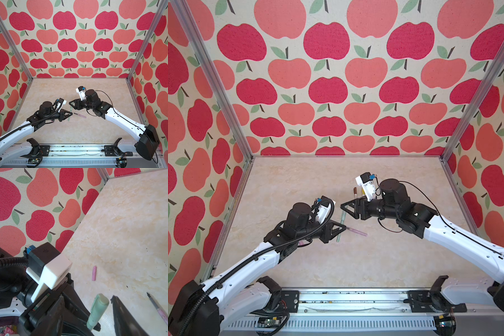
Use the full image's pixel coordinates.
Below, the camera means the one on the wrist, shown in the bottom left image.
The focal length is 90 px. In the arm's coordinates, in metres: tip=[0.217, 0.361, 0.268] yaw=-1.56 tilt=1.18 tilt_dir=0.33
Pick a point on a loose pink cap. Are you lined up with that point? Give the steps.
Loose pink cap: pixel (94, 273)
Spot straight below the gripper: (94, 302)
Error right in the picture ≈ -0.146 m
Error up in the picture ≈ 0.133 m
Picture right, in the arm's axes = (cos(yaw), sin(yaw)) = (cos(-1.56), sin(-1.56)) = (0.011, -1.000)
Picture up, in the arm's axes = (-sin(yaw), cos(yaw)) = (1.000, 0.011)
Move = error right * picture right + error up * picture up = -0.146 * (0.011, -1.000) + 0.133 * (1.000, 0.011) = (0.131, 0.147) m
Target = tip + move = (0.217, 0.361) + (0.131, 0.147) = (0.348, 0.508) m
Length of the move = sqrt(0.131^2 + 0.147^2) = 0.197 m
Lined up (within 0.02 m)? 0.197 >= 0.02, so no
